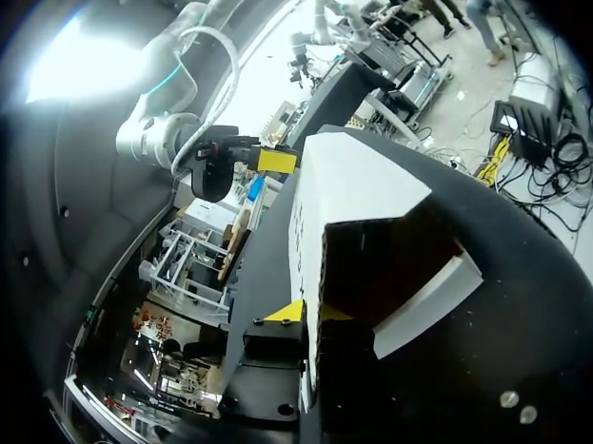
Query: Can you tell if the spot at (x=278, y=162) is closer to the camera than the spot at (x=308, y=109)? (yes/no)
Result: yes
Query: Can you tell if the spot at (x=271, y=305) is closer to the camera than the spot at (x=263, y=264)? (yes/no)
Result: yes
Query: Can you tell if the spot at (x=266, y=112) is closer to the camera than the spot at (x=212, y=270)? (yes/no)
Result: no
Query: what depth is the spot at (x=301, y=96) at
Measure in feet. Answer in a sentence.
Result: The distance between the lens and the spot at (x=301, y=96) is 12.7 ft.
